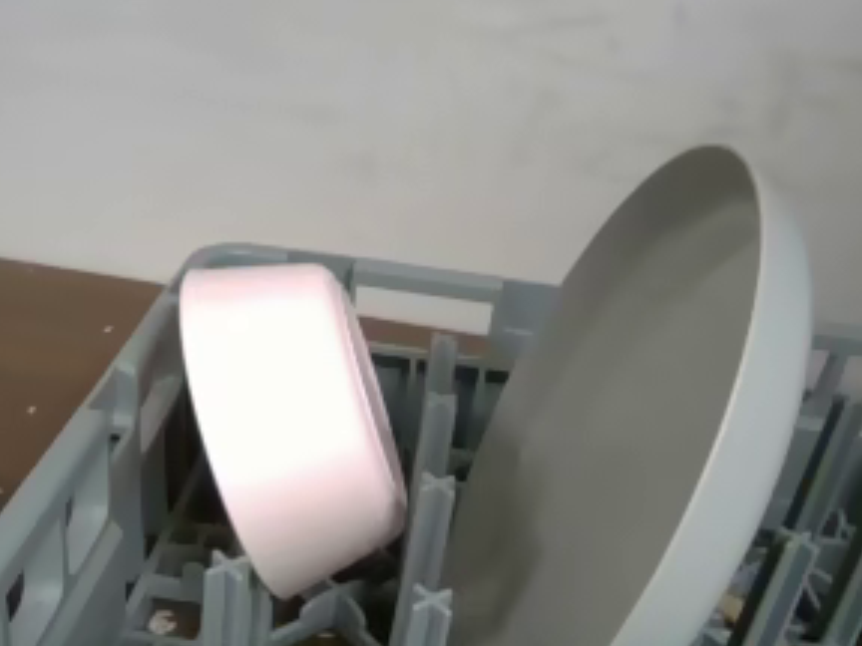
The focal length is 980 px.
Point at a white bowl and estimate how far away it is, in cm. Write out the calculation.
Location: (294, 423)
Edge pixels: (248, 268), (334, 570)
Apparent span = √((334 − 248)² + (570 − 268)²) = 314 px
True span ≈ 10.2 cm
Distance = focal length × true span ÷ apparent span = 980 × 10.2 ÷ 314 = 31.8 cm
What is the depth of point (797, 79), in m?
0.53
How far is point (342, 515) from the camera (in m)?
0.30
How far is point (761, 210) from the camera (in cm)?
22.1
